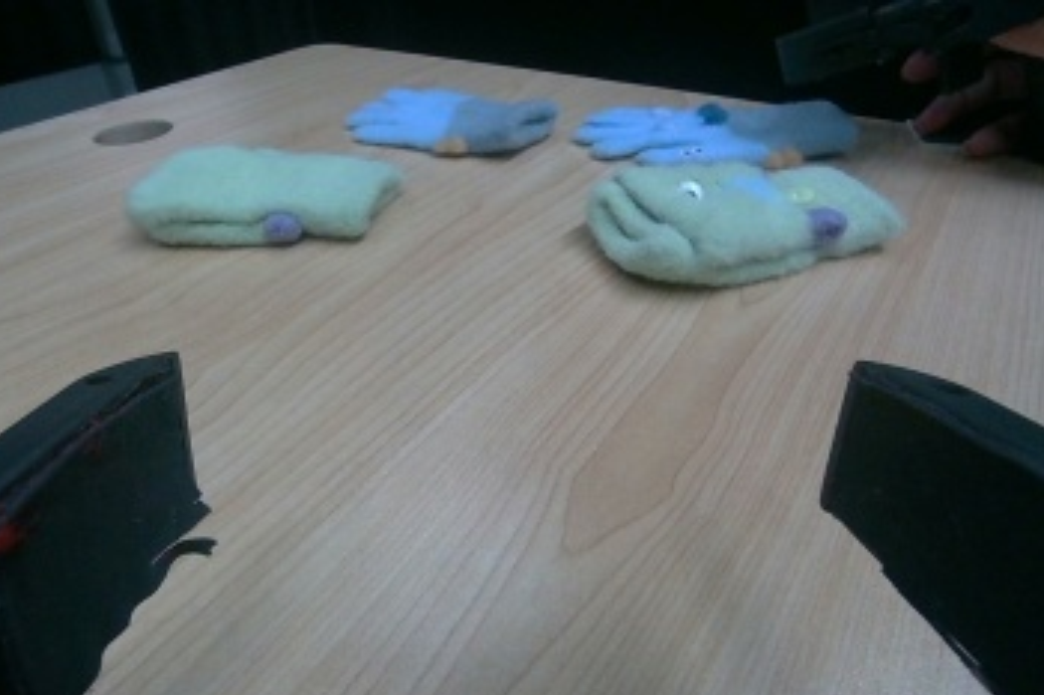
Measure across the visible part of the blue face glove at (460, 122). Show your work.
Actual size ≈ 12.7 cm
Endpoints: (347, 122), (553, 122)
Size in pixels = 553 - 347 = 206 px
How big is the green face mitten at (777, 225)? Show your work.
Actual size ≈ 12.4 cm
Endpoints: (589, 225), (902, 225)
Size in pixels = 902 - 589 = 313 px
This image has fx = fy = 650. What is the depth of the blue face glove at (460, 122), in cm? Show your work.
Distance = focal length × actual size / size in pixels = 650 × 12.7 / 206 = 40.1 cm
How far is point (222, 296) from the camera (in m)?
0.251
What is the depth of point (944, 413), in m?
0.072
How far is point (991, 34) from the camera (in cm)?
27.1
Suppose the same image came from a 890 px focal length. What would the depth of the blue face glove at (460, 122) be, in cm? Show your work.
Distance = focal length × actual size / size in pixels = 890 × 12.7 / 206 = 54.9 cm
